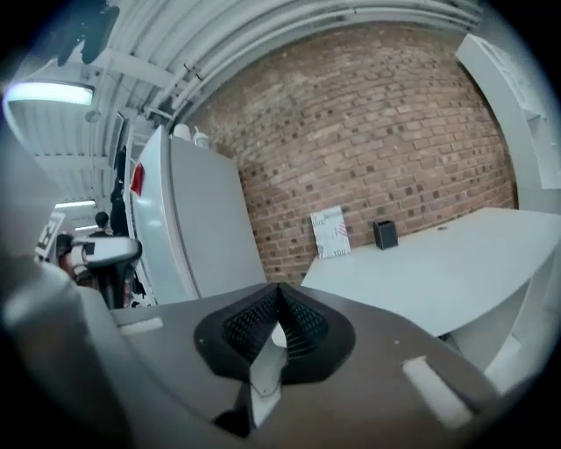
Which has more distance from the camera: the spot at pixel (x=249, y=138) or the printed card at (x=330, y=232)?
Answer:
the spot at pixel (x=249, y=138)
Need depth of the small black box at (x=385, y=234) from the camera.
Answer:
51 cm
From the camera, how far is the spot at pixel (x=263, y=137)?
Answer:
84 cm
